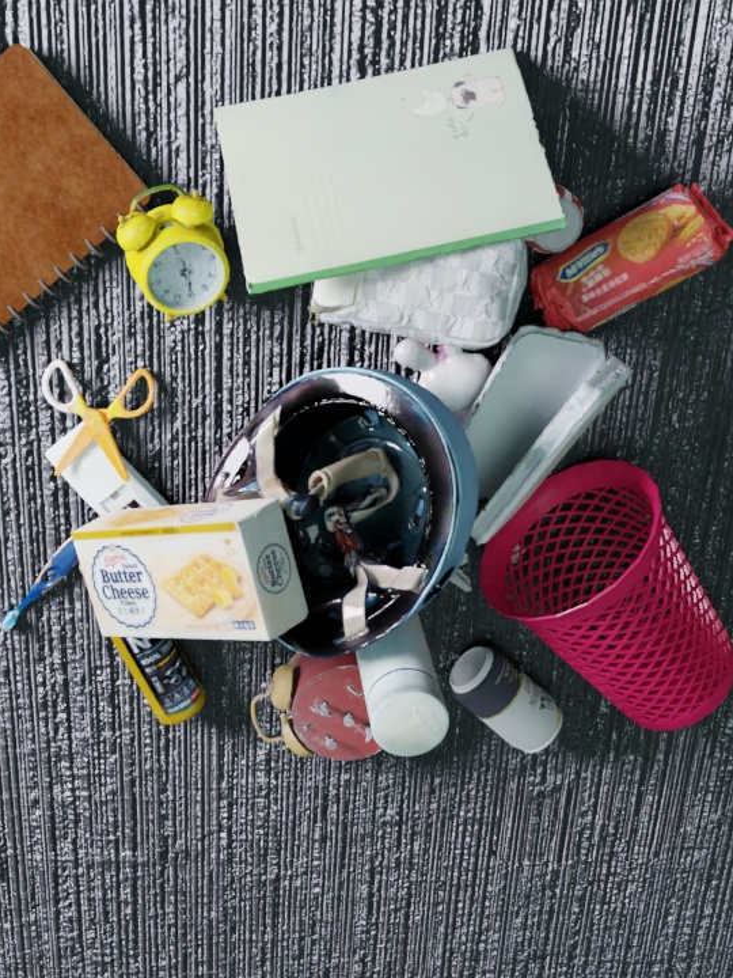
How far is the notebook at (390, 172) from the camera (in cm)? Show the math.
Edge pixels: (230, 201), (540, 136)
True span ≈ 25.2 cm
Span in pixels = √((540 - 230)² + (201 - 136)²) = 317 px
Focal length ≈ 1250 px
Distance = focal length · true span / span in pixels = 1250 · 25.2 / 317 = 99.4 cm
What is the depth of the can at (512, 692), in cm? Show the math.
Edge pixels: (458, 657), (554, 740)
True span ≈ 12.9 cm
Span in pixels = √((554 - 458)² + (740 - 657)²) = 127 px
Distance = focal length · true span / span in pixels = 1250 · 12.9 / 127 = 127.0 cm
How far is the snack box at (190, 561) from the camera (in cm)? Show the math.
Edge pixels: (86, 584), (297, 566)
True span ≈ 18.2 cm
Span in pixels = √((297 - 86)² + (584 - 566)²) = 212 px
Distance = focal length · true span / span in pixels = 1250 · 18.2 / 212 = 107.3 cm
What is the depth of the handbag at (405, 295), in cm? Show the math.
Edge pixels: (311, 312), (527, 267)
True span ≈ 18.3 cm
Span in pixels = √((527 - 311)² + (312 - 267)²) = 221 px
Distance = focal length · true span / span in pixels = 1250 · 18.3 / 221 = 103.5 cm
